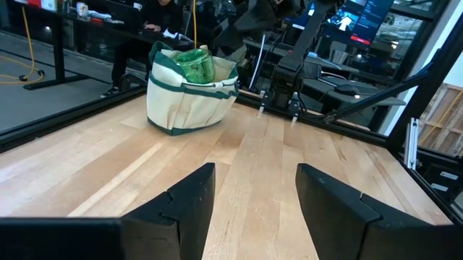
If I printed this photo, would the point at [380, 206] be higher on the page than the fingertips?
no
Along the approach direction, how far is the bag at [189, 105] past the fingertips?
341 mm
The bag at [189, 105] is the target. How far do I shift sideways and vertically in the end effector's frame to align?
96 mm left, 50 mm down
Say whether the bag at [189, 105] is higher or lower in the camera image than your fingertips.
higher
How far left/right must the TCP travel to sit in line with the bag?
96 mm left
